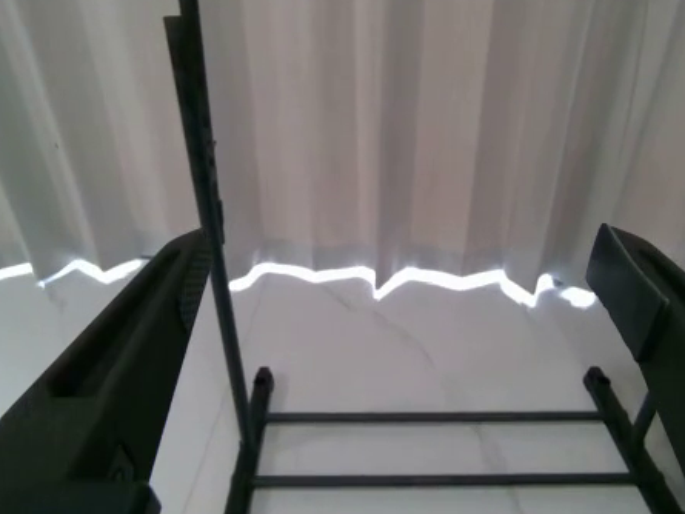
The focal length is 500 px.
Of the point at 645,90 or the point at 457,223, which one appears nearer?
the point at 645,90

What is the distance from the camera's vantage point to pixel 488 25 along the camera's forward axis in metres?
1.116

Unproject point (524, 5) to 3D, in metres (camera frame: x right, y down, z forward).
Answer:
(0.404, -0.560, 1.085)

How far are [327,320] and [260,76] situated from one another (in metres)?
0.629

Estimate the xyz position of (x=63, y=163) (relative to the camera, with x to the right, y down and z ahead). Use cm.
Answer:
(-73.7, -24.7, 134.4)

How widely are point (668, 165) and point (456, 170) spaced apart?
1.780ft

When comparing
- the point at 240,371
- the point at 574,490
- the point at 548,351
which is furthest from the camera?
the point at 548,351

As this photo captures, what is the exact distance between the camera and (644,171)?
1.261 m

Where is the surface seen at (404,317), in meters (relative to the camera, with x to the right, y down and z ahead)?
(0.160, 0.157, 1.285)

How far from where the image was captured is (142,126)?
51.96 inches

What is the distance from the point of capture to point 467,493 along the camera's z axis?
0.858 m

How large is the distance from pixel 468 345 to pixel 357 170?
53.8 cm

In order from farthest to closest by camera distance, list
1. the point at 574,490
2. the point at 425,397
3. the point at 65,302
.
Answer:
the point at 65,302
the point at 425,397
the point at 574,490

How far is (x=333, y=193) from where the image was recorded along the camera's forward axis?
4.547 feet

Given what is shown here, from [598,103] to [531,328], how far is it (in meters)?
0.571

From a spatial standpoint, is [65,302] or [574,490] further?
[65,302]

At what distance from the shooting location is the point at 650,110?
46.06 inches

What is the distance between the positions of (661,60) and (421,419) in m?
0.966

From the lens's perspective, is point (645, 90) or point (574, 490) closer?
point (574, 490)

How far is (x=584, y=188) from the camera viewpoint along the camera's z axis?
1270 mm

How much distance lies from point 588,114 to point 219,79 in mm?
891

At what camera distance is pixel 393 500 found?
0.850 m

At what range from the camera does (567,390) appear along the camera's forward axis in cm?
106.3
